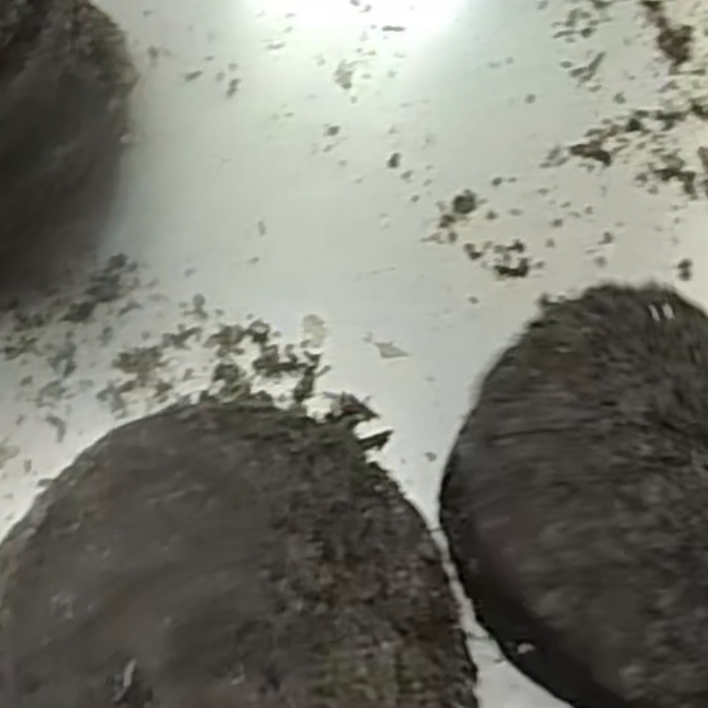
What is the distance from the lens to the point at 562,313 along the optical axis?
49.1 cm

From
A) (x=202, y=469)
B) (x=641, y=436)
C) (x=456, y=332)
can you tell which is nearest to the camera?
(x=202, y=469)

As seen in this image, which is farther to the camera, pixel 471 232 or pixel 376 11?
pixel 376 11

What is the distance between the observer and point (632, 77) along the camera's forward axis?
2.076 feet

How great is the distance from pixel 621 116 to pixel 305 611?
39.9 centimetres

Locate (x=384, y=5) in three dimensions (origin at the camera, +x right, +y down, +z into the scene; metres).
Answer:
(0.022, -0.251, 0.658)

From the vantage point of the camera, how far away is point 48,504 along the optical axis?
0.361m

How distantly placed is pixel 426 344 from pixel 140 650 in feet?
0.875

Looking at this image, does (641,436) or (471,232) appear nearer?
(641,436)

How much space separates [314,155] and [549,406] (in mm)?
243

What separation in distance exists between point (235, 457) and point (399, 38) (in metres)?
0.365

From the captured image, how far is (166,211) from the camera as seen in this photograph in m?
0.598

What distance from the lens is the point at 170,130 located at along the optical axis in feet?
2.023

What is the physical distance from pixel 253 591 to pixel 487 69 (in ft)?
1.328

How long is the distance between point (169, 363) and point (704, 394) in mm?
296

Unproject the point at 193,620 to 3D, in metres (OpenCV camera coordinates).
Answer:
(-0.061, 0.098, 0.369)

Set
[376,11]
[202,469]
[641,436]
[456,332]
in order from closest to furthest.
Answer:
[202,469], [641,436], [456,332], [376,11]

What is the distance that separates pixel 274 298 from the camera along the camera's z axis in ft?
1.896

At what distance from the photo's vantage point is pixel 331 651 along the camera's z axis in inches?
15.50

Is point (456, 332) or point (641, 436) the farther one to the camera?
point (456, 332)

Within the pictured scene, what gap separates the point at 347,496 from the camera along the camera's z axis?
435mm

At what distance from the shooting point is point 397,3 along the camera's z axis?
65.9 centimetres

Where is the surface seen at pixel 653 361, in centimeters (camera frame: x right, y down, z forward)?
(15.2, 0.2, 49.1)
